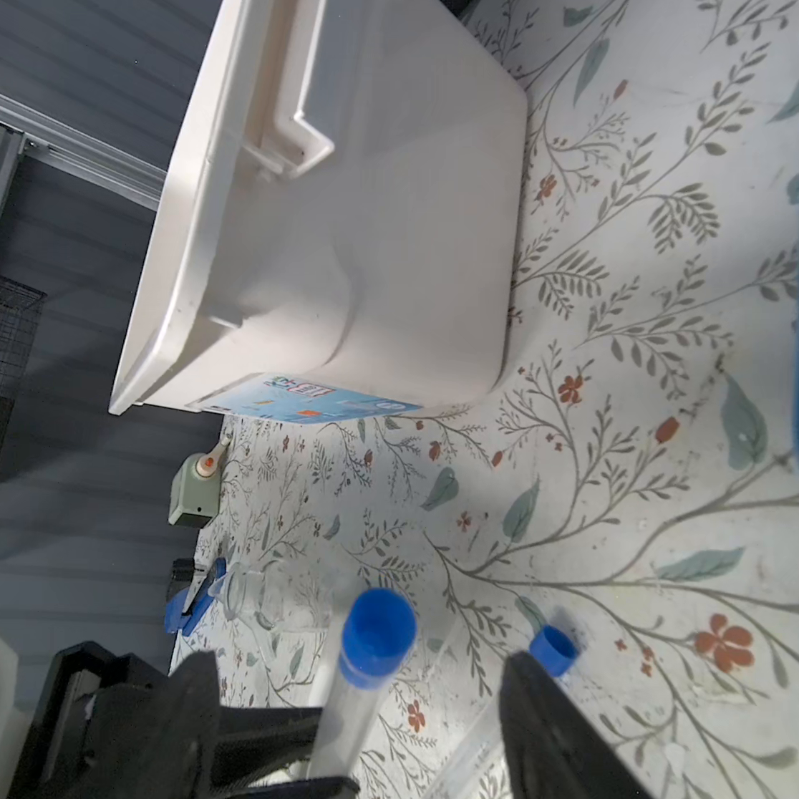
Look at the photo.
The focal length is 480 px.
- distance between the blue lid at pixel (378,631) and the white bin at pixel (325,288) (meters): 0.128
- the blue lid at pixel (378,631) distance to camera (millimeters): 103
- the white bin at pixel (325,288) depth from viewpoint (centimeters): 19.3
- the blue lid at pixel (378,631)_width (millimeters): 14
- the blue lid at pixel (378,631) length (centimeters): 2.2
